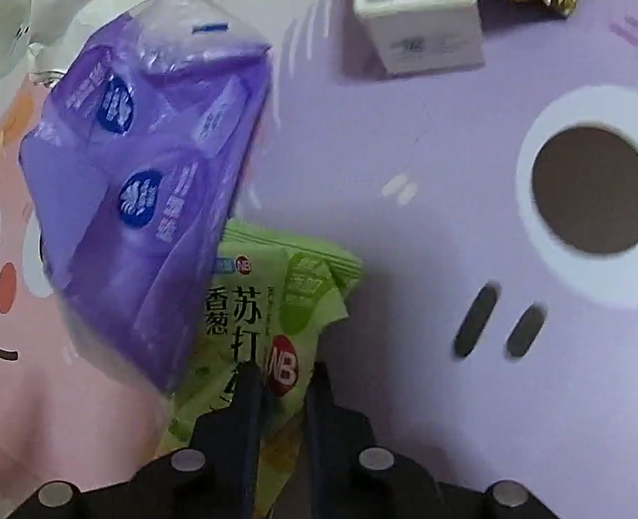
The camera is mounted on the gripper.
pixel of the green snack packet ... (275,309)
